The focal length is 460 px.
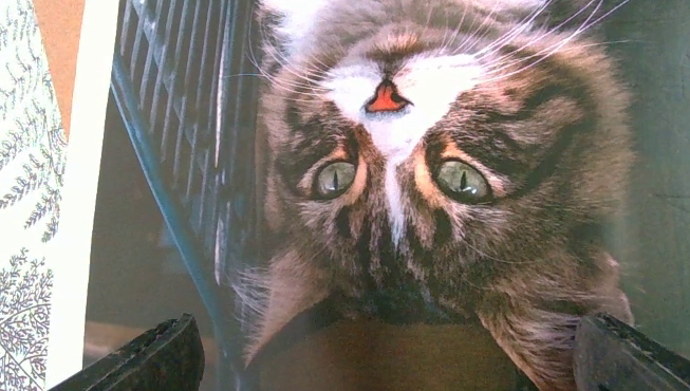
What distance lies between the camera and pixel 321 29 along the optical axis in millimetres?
134

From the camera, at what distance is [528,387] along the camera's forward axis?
0.099 meters

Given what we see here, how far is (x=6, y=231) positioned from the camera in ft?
0.605

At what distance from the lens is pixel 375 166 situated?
0.121 meters

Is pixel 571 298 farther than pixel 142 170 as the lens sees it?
No

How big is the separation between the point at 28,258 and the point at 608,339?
190 millimetres

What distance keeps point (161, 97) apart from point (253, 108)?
0.039 m

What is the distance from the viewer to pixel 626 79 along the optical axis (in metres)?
0.098

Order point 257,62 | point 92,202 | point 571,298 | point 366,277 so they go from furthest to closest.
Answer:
point 92,202 → point 257,62 → point 366,277 → point 571,298

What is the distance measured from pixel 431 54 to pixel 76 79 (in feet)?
0.456

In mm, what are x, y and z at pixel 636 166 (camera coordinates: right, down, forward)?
(64, -6, 95)

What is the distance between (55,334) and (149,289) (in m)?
0.045

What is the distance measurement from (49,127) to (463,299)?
0.553 feet

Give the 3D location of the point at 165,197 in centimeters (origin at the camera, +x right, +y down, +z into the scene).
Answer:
(-5.8, 0.0, 15.2)

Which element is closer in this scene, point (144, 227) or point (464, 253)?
point (464, 253)

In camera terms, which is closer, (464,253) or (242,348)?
(464,253)

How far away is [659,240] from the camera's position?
3.62 inches

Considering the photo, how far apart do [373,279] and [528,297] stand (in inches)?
1.49

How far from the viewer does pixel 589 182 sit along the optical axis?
99 millimetres

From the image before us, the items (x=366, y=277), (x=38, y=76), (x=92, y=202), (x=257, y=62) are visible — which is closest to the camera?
(x=366, y=277)

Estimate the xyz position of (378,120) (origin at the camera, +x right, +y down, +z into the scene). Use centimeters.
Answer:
(0.9, -2.0, 12.2)

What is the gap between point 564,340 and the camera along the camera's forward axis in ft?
0.318

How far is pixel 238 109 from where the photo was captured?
0.144 metres
